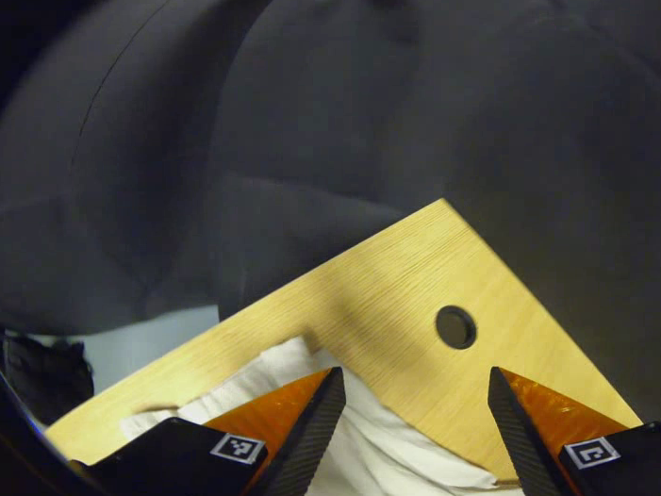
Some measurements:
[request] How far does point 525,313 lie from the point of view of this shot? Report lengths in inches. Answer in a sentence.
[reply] Point 525,313 has a depth from the camera of 13.0 in.
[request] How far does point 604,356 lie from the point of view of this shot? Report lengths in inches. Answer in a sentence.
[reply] Point 604,356 has a depth from the camera of 10.6 in.
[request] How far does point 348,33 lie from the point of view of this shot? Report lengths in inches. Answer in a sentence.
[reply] Point 348,33 has a depth from the camera of 9.6 in.
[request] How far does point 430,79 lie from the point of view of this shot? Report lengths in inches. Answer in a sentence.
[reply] Point 430,79 has a depth from the camera of 10.2 in.
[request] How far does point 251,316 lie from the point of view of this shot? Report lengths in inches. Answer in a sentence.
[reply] Point 251,316 has a depth from the camera of 10.3 in.
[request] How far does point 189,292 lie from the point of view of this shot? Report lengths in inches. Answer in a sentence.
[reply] Point 189,292 has a depth from the camera of 27.0 in.
